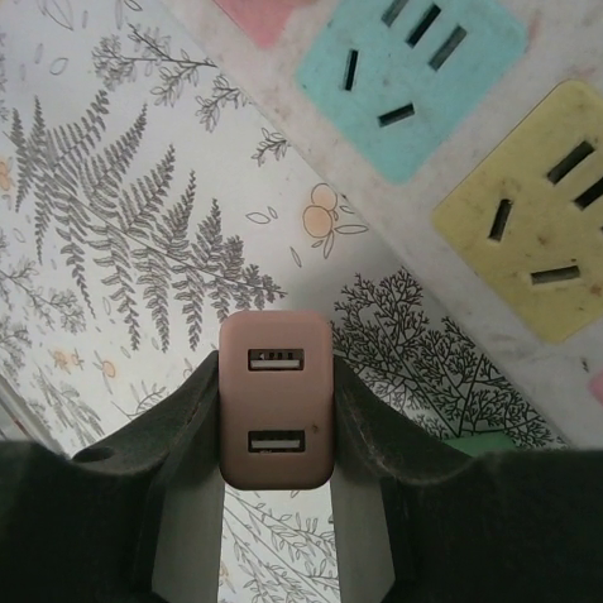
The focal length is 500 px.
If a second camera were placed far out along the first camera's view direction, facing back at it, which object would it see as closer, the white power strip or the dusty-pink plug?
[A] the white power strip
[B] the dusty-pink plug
[B] the dusty-pink plug
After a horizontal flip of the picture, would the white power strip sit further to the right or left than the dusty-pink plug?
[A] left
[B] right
[A] left
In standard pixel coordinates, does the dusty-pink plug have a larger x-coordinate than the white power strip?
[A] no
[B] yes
[A] no
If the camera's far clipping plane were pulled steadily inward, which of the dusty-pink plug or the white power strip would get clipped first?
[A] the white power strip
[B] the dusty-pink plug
[B] the dusty-pink plug
